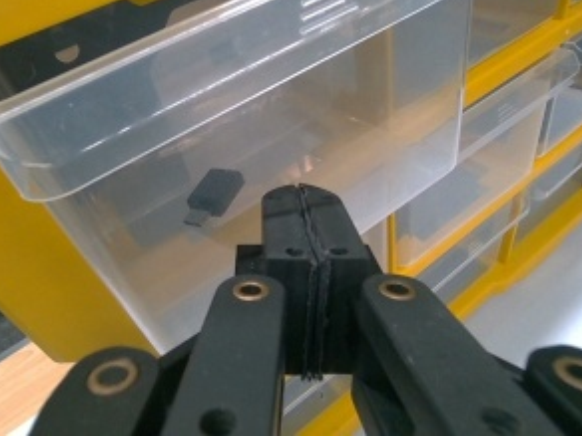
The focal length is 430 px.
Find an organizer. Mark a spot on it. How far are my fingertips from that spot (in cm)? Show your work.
Where the fingertips would meet: pixel (289, 225), depth ≈ 11.4 cm
Organizer: pixel (501, 122), depth ≈ 19.5 cm
Ahead = object depth − fingertip depth = 19.5 − 11.4 = 8.1 cm
Right of the fingertips ≈ 10.3 cm
Down from the fingertips ≈ -4.1 cm
Total distance = √(ahead² + right² + down²) = √(8.1² + 10.3² + (-4.1)²) = 13.7 cm
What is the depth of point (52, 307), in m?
0.113
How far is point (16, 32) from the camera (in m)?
0.081
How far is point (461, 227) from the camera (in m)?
0.249
